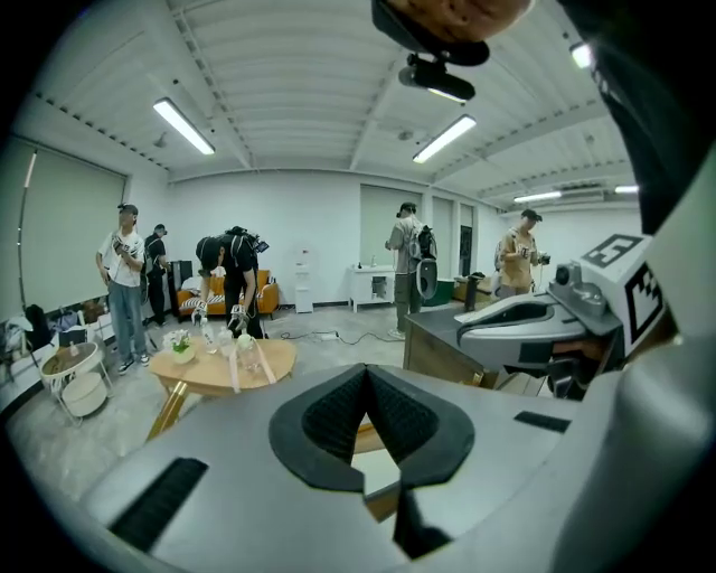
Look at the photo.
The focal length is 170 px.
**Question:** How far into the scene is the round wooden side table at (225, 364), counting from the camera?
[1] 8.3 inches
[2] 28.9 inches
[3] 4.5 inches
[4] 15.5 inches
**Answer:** 2

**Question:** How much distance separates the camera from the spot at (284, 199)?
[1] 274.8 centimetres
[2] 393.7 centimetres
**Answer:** 1

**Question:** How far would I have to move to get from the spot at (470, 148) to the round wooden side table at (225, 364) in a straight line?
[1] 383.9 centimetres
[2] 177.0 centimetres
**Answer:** 1

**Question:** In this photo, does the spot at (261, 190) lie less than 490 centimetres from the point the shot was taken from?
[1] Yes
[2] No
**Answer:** 1

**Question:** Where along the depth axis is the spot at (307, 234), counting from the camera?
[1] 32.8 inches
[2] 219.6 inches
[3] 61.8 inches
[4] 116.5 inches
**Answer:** 4

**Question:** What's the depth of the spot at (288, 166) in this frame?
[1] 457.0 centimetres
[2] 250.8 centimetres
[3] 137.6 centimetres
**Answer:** 2

